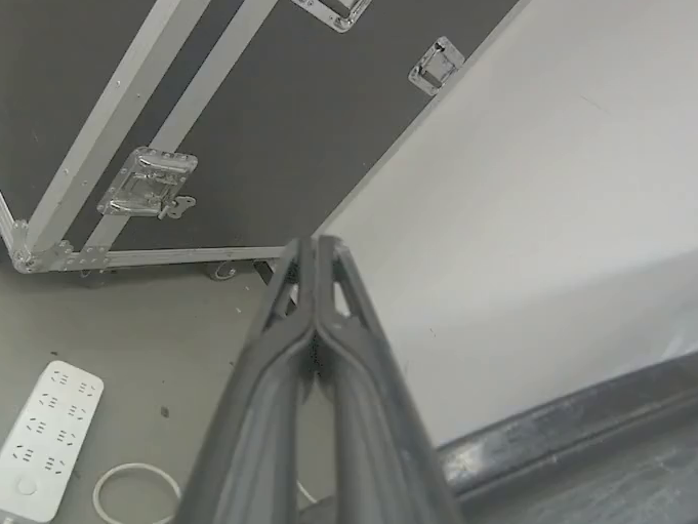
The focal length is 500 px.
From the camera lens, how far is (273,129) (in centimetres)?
90.6

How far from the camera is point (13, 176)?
0.797 m

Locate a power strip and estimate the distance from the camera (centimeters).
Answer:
[40,442], 70.1 centimeters

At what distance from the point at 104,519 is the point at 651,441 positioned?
30.50 inches

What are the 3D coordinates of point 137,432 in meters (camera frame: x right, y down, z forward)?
(-0.355, 0.287, 0.847)

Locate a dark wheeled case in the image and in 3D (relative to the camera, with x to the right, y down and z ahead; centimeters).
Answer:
[180, 38], at (-22.5, -29.9, 63.8)

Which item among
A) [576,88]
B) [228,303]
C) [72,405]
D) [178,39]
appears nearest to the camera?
[178,39]

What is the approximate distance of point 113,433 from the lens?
2.672ft

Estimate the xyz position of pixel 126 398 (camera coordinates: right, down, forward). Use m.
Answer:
(-0.391, 0.241, 0.881)

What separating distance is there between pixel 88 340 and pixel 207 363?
250mm

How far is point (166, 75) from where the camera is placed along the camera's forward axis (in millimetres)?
673

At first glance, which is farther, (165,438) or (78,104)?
(165,438)

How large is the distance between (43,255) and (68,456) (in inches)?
12.43

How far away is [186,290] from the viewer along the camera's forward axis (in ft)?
3.959

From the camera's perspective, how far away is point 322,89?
880 millimetres

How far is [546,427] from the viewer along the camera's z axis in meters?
0.142

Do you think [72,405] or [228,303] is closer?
[72,405]

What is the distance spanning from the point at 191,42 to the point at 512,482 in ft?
2.234

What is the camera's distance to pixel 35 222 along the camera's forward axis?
75.8cm
